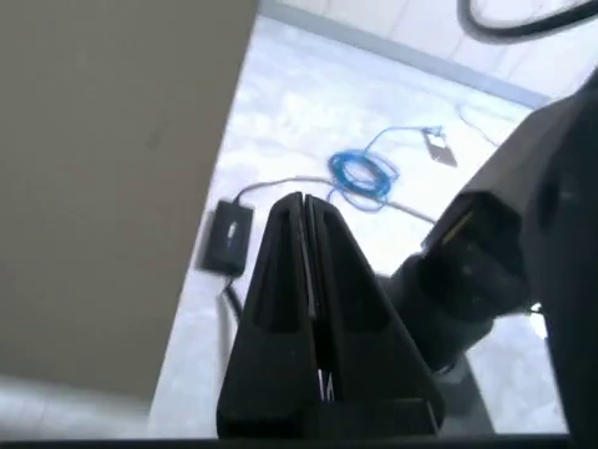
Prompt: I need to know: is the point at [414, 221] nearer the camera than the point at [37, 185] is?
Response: no

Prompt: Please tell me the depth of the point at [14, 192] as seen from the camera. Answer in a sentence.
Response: That's 355 millimetres.

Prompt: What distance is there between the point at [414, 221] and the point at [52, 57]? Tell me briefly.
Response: About 1119 millimetres.

